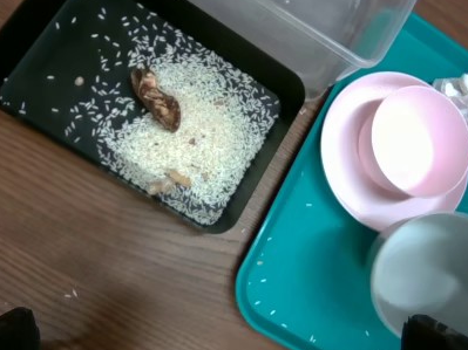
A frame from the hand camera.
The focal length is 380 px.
end effector tip to the bowl at (414, 137) distance - 0.42m
